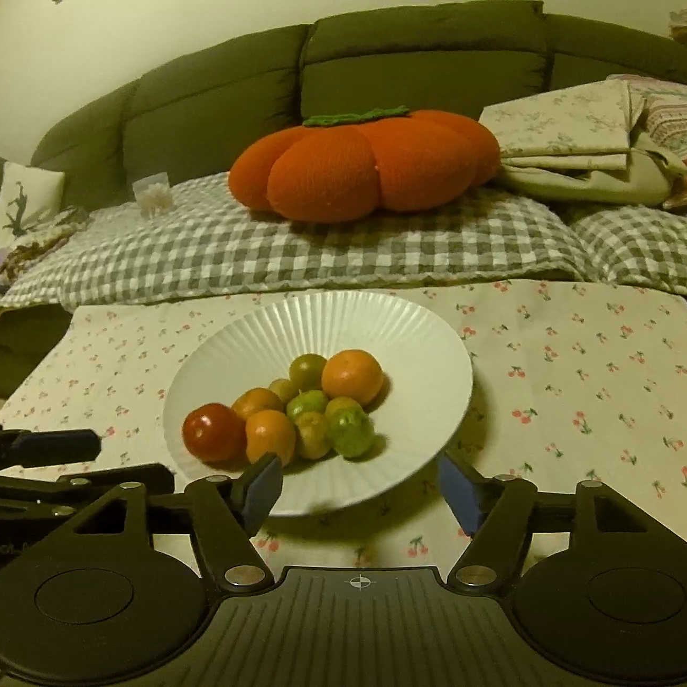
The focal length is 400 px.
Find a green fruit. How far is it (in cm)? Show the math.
Position in the image: (350, 425)
Endpoints: (351, 407), (351, 457)
Span in the image = 457 - 407 = 50 px
Physical span ≈ 2.9 cm
Depth = focal length · physical span / span in the image = 400 · 2.9 / 50 = 23.2 cm
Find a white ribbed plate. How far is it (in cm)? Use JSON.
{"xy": [424, 359], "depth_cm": 27.5}
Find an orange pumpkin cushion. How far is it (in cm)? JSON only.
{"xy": [400, 160], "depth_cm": 37.0}
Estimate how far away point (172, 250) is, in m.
0.464
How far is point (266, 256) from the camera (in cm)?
42.9
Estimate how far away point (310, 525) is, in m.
0.215
